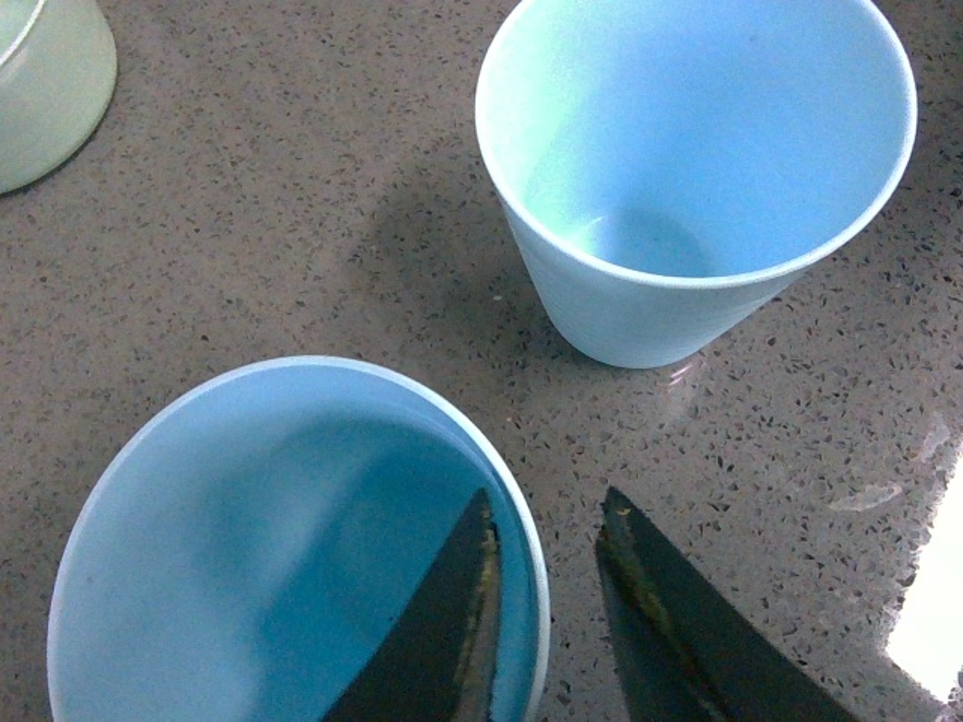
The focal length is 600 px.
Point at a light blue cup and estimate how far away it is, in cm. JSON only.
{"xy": [273, 555], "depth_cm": 14.2}
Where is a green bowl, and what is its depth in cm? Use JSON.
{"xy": [38, 83], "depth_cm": 19.4}
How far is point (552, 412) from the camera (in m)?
0.18
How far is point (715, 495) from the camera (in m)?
0.17
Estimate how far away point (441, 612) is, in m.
0.07
